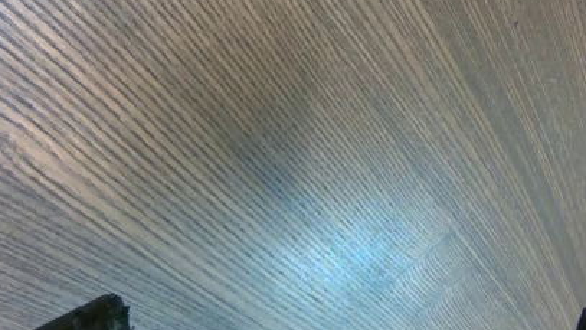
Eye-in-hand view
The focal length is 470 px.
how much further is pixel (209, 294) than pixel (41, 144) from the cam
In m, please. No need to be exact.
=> 0.05 meters
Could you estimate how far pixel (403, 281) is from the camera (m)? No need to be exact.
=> 0.24 meters
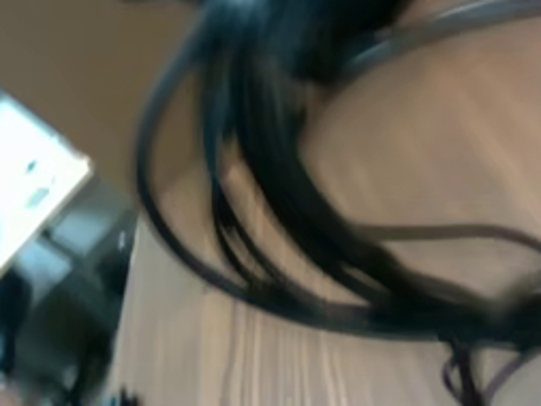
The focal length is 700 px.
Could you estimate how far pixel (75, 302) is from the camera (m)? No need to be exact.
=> 2.88 meters
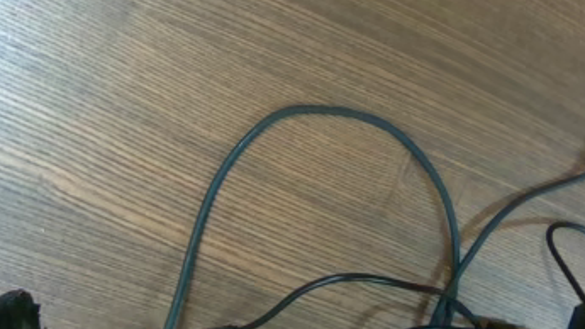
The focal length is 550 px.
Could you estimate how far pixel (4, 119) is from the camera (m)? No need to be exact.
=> 0.26 meters
